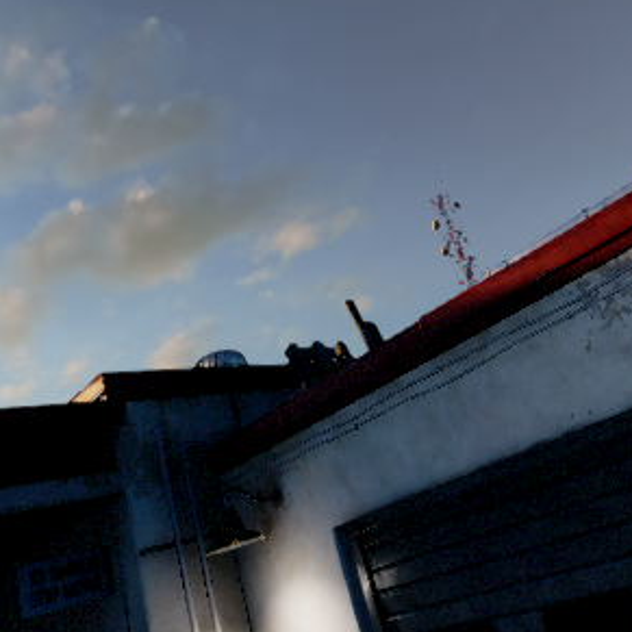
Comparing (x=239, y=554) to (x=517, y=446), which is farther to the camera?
(x=239, y=554)

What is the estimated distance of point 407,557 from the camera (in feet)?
17.0

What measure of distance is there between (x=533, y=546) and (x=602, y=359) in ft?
4.38

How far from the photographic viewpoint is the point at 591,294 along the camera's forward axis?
12.8 ft

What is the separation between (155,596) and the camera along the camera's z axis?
5955 mm

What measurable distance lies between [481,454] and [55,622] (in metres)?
4.86

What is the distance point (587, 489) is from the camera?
4099 millimetres

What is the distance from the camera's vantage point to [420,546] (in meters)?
5.08

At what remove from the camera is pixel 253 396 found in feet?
24.3

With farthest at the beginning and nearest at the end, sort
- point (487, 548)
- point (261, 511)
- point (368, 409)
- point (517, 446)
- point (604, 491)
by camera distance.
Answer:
1. point (261, 511)
2. point (368, 409)
3. point (487, 548)
4. point (517, 446)
5. point (604, 491)

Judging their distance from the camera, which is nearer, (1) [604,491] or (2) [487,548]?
(1) [604,491]

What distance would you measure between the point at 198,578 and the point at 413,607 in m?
2.03

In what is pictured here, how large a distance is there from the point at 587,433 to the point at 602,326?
0.66m

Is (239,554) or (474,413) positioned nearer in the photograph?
(474,413)

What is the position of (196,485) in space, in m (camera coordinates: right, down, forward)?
(-1.05, 1.52, 6.59)

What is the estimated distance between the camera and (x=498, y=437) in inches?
173

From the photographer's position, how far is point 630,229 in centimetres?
365

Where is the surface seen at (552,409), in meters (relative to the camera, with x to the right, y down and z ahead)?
(1.43, 0.55, 4.09)

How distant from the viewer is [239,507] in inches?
255

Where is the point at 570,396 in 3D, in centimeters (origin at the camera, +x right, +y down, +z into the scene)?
(151, 47, 400)

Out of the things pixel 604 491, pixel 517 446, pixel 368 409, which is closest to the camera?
pixel 604 491

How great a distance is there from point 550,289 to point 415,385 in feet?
4.20

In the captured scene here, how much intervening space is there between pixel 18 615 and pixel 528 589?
5.78m
